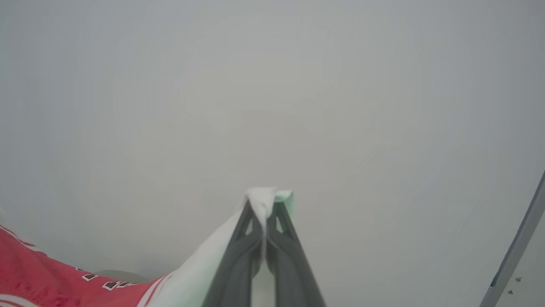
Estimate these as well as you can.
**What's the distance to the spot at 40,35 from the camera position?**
50.8cm

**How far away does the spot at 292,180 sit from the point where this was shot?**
54.9cm

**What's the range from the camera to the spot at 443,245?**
50.1cm

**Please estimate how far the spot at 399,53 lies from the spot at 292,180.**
31.4cm

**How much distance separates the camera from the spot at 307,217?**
56.4cm

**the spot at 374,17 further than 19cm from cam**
yes

